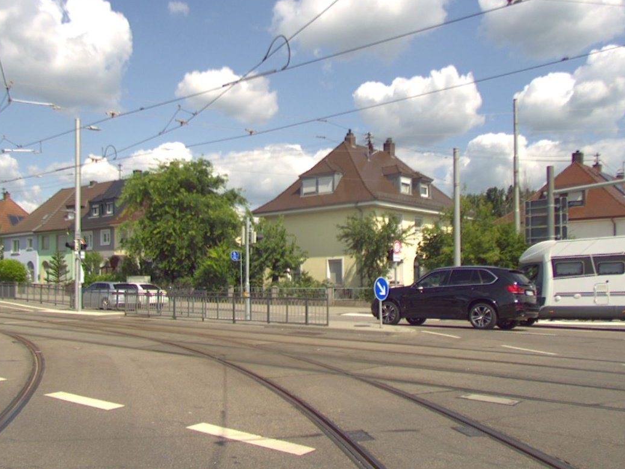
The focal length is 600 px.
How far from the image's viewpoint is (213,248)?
133 ft

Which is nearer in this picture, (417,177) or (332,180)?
(332,180)

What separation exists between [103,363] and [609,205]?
4483cm

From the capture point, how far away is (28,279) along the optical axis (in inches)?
2320

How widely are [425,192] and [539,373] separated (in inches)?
1407

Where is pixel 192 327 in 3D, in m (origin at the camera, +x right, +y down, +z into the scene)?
(-3.67, 2.74, 17.79)

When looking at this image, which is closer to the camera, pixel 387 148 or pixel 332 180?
pixel 332 180

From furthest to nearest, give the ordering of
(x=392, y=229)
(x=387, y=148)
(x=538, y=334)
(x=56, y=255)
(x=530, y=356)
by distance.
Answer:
1. (x=56, y=255)
2. (x=387, y=148)
3. (x=392, y=229)
4. (x=538, y=334)
5. (x=530, y=356)

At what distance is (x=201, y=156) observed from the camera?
41.6m

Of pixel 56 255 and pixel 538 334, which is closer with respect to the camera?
pixel 538 334

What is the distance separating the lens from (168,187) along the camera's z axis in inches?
1595

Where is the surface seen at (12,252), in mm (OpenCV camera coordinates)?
(-31823, 1740, 60758)

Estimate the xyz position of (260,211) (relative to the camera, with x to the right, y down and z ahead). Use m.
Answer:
(-3.77, -1.57, 42.63)

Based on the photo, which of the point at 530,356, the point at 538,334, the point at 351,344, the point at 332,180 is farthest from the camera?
the point at 332,180

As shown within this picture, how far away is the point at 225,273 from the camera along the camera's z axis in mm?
37091

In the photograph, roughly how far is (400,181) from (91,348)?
31712mm

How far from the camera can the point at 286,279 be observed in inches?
1405

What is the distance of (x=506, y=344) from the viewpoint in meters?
13.3

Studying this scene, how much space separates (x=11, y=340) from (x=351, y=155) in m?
30.7

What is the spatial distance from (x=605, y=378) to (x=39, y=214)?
6304cm

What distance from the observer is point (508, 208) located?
42.1 meters

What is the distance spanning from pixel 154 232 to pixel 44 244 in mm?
23081

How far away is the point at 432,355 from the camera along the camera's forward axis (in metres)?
11.5
